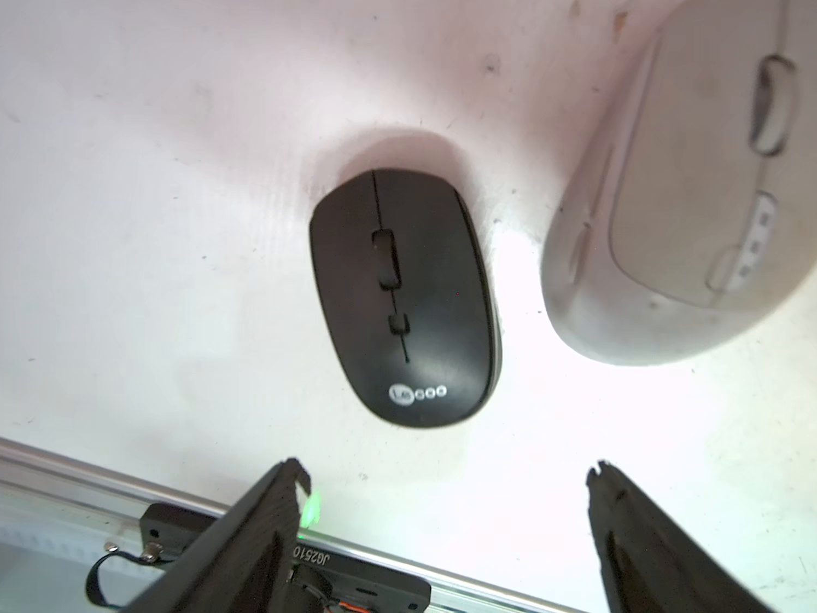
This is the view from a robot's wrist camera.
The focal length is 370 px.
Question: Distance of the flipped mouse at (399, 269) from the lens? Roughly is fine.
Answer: I'd estimate 11 centimetres.

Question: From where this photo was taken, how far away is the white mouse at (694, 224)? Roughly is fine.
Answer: It's roughly 9 centimetres from the lens.

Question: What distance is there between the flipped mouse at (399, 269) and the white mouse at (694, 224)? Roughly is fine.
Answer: Close to 8 centimetres.

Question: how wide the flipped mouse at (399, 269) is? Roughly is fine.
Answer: 5 centimetres wide.

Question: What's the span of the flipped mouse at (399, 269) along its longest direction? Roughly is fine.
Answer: Probably 9 centimetres.

